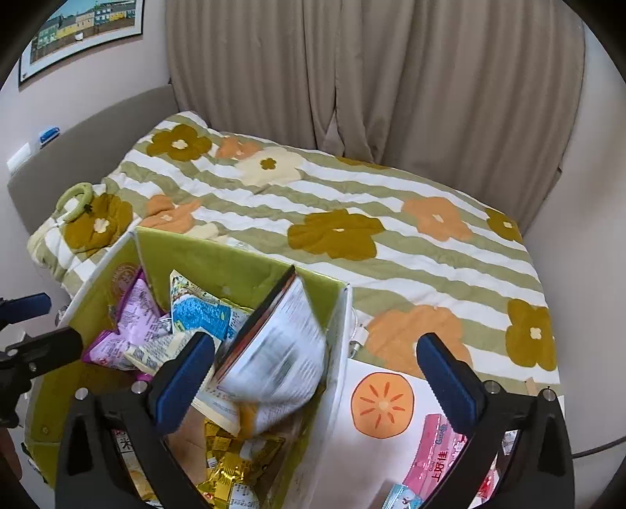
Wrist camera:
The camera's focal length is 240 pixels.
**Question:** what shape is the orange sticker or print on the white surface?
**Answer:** round, like a circle

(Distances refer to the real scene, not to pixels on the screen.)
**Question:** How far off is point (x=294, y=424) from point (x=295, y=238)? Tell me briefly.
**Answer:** Approximately 51 cm.

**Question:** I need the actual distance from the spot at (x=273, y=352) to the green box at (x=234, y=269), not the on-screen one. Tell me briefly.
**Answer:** I get 11 cm.

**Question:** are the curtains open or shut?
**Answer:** the curtains are drawn shut.

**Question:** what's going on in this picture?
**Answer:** dark gripper arms with blue tips are over an open green box of snack-like packets, with a flower-patterned bed and closed curtains behind.

